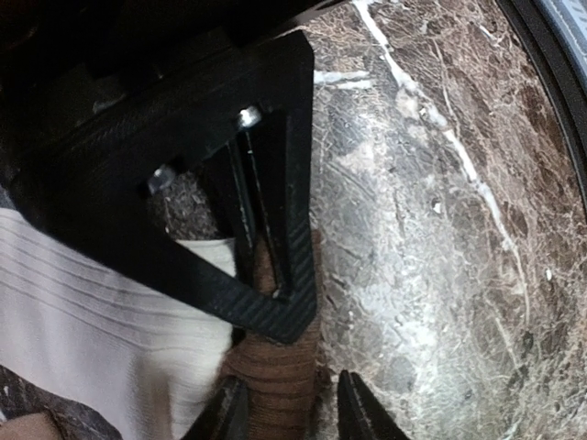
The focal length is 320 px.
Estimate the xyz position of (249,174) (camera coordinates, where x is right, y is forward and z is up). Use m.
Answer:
(-0.010, 0.085, 0.013)

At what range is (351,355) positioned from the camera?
0.106 m

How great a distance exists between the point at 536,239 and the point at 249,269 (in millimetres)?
128

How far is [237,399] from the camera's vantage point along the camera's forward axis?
7.6cm

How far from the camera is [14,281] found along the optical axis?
102 millimetres

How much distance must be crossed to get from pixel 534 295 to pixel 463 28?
139mm

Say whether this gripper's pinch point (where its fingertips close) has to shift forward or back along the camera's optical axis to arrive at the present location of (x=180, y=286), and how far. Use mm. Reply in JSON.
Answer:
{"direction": "back", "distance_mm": 38}

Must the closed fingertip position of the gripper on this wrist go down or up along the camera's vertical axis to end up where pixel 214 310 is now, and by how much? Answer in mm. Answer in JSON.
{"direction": "up", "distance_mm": 35}

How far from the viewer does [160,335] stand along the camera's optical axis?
3.85 inches

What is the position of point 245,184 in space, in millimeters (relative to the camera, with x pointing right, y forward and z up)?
(-11, 88, 10)

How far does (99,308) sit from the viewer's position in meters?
0.101

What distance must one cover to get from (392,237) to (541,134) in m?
0.105

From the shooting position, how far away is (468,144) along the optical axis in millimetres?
118

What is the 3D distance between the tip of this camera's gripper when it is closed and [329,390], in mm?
20

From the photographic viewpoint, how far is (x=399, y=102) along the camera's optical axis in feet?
0.394

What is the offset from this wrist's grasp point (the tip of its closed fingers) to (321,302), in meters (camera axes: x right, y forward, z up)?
(0.010, 0.017, 0.025)

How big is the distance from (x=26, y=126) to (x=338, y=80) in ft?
0.385

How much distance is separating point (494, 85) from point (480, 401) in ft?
0.487

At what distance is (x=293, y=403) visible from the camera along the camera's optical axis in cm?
8.9

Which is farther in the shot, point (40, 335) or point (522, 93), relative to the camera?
point (522, 93)

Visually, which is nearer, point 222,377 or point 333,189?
point 222,377

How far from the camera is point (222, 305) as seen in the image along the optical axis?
65mm

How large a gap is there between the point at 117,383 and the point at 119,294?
0.110 feet

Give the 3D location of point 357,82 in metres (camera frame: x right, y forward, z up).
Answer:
(0.030, 0.121, 0.058)

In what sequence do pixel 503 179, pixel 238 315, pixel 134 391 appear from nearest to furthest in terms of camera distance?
pixel 238 315
pixel 134 391
pixel 503 179

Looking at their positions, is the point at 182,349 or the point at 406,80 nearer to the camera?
the point at 182,349

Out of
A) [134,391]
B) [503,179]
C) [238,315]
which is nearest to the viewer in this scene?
[238,315]
